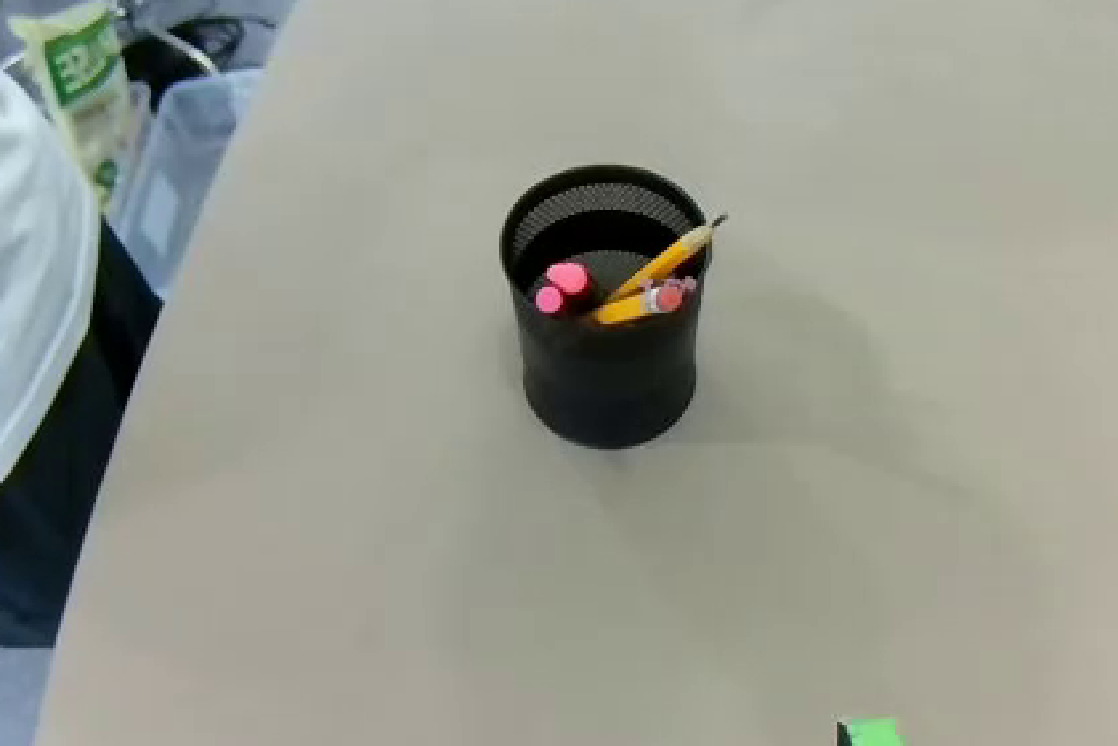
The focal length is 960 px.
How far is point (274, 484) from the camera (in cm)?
44.8
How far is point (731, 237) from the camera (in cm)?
48.6
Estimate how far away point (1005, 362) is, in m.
0.447
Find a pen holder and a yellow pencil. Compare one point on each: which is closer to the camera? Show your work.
Pen holder: pixel (604, 386), depth ~ 39.2 cm
Yellow pencil: pixel (675, 256), depth ~ 34.3 cm
Depths: 34.3 < 39.2
Answer: yellow pencil
